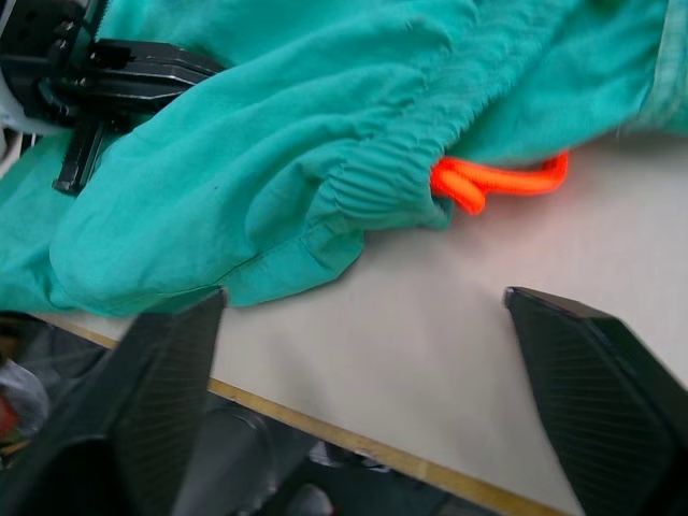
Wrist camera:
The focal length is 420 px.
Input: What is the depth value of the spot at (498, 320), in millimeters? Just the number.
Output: 113
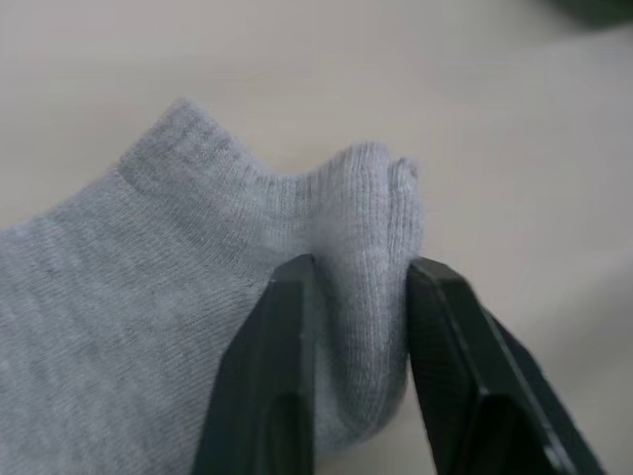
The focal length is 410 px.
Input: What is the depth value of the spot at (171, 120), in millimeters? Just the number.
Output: 103
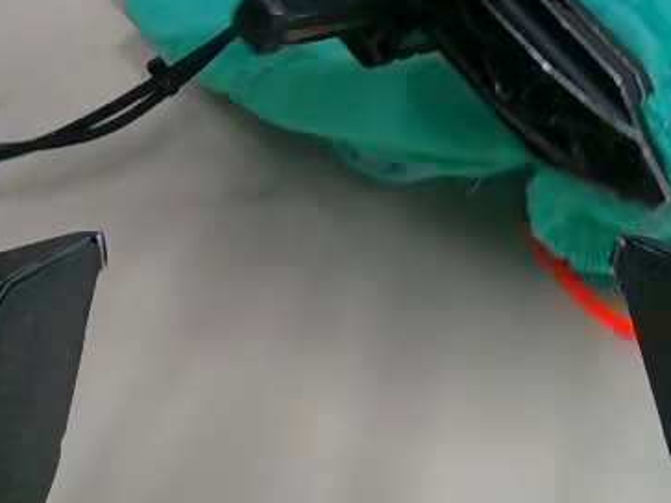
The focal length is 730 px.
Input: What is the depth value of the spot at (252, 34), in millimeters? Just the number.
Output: 146
